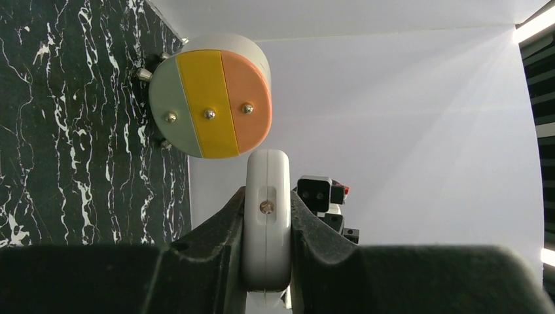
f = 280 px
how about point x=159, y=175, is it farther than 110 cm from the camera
nope
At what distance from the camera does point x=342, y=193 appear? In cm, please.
about 35.5 cm
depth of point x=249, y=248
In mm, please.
about 99 mm
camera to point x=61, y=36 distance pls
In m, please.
about 0.363 m
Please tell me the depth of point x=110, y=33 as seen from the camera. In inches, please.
about 18.4 in
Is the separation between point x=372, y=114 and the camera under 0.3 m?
nope
